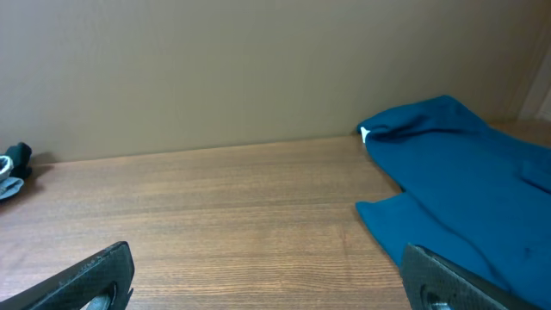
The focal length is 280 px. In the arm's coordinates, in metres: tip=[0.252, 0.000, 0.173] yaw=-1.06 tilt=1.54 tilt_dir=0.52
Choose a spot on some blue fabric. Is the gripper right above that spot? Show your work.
Blue fabric: pixel (469, 211)
Where the gripper would land: below the picture
Gap right in the picture: about 0.225 m
Gap up in the picture: about 0.209 m
Picture right, in the arm's axes = (cos(yaw), sin(yaw)) = (cos(-1.06), sin(-1.06)) = (0.489, -0.872)
Picture up, in the arm's axes = (-sin(yaw), cos(yaw)) = (0.872, 0.489)
Move = gap right * picture right + gap up * picture up = 0.225 * (0.489, -0.872) + 0.209 * (0.872, 0.489) = (0.292, -0.094) m
Goal = tip + move = (0.252, 0.000) + (0.292, -0.094) = (0.544, -0.094) m
Distance to move = sqrt(0.292^2 + (-0.094)^2) = 0.307 m
Lined up (within 0.02 m)? 0.307 >= 0.02, so no
